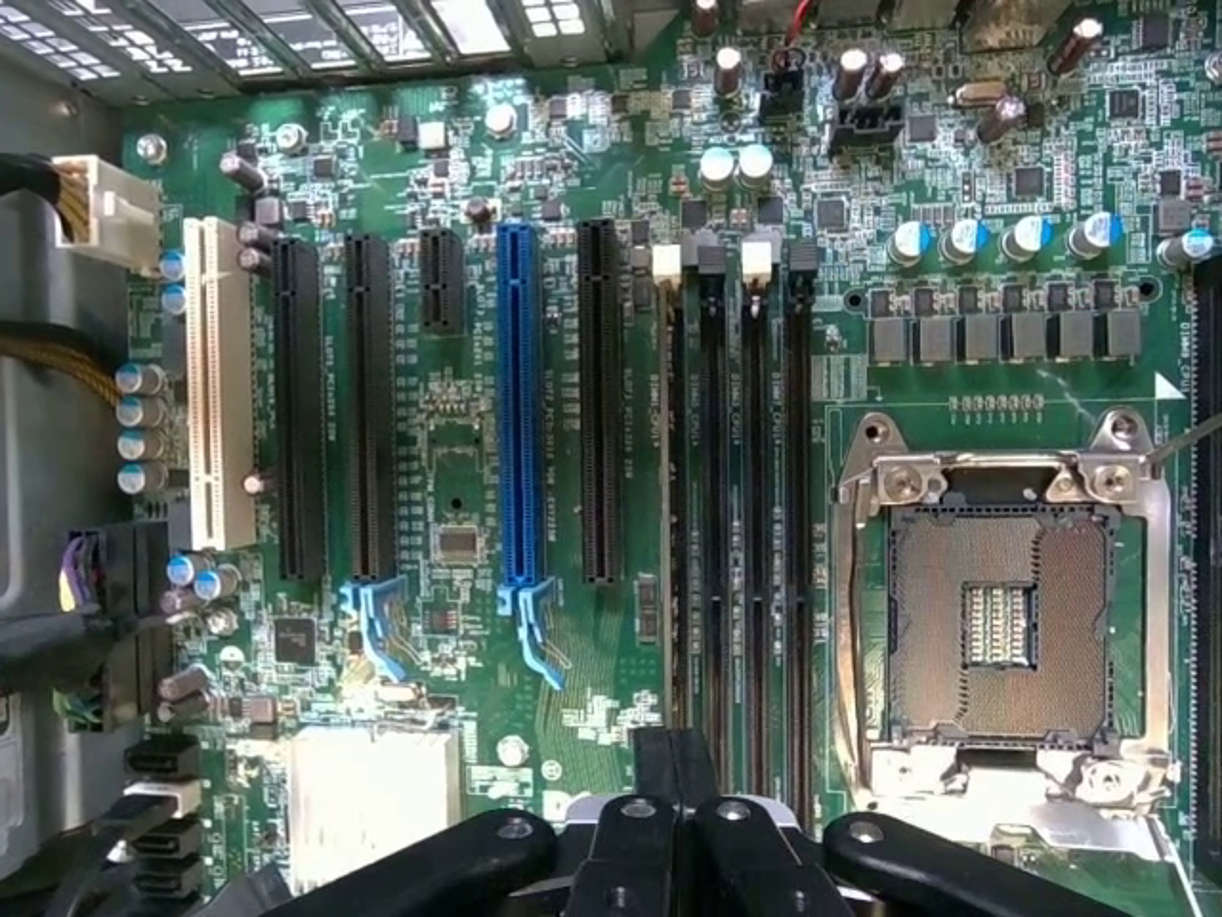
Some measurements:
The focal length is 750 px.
I'm wondering how far the white latches at (667, 262) is from the CPU socket at (1003, 621).
Answer: About 11.9 centimeters
What's the CPU socket at (1003, 621)'s width?
Answer: About 4.9 centimeters
If I'm looking through this camera, how far away is the white latches at (667, 262)?
Answer: About 17.3 centimeters
Where along the depth axis is the CPU socket at (1003, 621), counting from the camera?
Answer: About 18.2 centimeters
